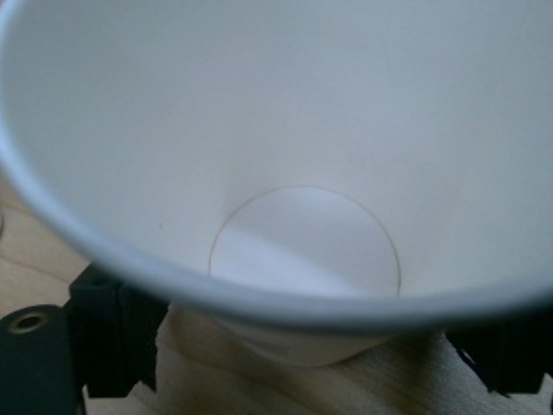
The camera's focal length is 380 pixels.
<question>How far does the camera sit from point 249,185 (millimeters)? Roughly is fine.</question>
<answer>96</answer>
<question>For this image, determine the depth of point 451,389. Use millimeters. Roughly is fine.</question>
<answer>93</answer>
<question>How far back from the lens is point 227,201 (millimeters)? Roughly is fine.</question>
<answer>100</answer>
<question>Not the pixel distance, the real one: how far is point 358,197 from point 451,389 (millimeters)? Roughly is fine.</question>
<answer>54</answer>
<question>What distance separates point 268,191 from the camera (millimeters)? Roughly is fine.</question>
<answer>99</answer>
